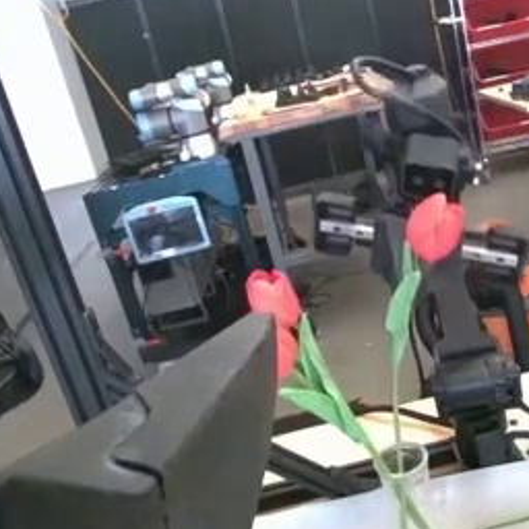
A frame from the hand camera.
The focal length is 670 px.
1. Check whether the width of the red tulip near x=437, y=220 is under 8.5 cm.
yes
2. What is the depth value of the red tulip near x=437, y=220? Answer in cm. Roughly is fine. Leave out the unit.
48
